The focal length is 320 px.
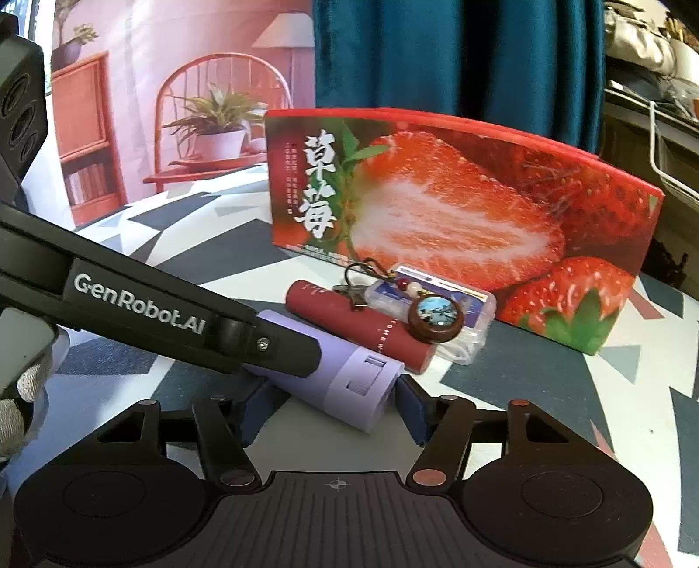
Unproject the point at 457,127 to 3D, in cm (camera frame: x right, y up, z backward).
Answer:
(7.5, 10.8, -16.7)

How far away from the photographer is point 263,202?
1.378 feet

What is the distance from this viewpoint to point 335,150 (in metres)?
0.221

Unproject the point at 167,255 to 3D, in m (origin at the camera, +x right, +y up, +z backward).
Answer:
(-0.168, 0.051, -0.298)

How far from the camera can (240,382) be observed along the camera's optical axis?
173mm

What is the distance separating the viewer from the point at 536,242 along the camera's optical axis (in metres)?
0.173

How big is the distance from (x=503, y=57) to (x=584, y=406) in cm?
44.4

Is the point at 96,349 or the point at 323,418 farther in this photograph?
the point at 96,349

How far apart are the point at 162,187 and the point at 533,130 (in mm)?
939

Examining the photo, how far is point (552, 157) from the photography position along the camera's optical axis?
0.142m

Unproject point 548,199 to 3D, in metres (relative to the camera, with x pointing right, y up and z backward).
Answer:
(0.127, 0.063, -0.156)

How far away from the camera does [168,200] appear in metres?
0.457

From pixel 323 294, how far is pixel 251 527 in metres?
0.165

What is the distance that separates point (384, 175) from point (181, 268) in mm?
196

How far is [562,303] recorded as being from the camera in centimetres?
18.0

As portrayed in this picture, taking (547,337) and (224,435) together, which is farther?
(547,337)

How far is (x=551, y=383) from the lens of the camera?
0.167 m

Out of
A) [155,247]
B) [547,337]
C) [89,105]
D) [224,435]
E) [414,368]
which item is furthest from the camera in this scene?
[89,105]

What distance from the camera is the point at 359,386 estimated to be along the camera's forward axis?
0.135 m

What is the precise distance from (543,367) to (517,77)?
15.54 inches

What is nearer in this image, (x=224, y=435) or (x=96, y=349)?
(x=224, y=435)

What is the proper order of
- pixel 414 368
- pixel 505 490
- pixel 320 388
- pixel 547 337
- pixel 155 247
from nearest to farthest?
pixel 505 490 → pixel 320 388 → pixel 414 368 → pixel 547 337 → pixel 155 247

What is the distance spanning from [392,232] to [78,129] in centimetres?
98.1
